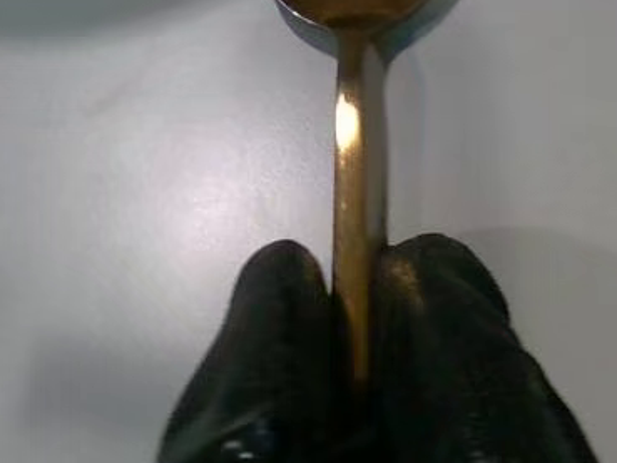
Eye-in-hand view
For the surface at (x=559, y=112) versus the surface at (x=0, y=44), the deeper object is the surface at (x=0, y=44).
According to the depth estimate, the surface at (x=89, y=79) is 133 mm from the camera.
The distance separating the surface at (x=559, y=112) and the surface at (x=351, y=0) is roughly 39 mm.
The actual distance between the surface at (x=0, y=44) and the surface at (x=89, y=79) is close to 25 mm.
